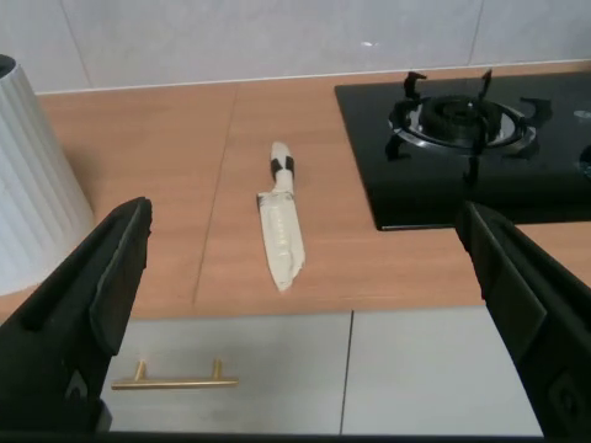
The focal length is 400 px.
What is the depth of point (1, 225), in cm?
37.6
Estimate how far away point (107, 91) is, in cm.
81.5
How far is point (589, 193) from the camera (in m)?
0.499
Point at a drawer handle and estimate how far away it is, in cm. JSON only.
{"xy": [139, 382], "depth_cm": 51.0}
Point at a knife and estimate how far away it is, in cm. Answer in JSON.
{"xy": [285, 251], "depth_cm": 43.3}
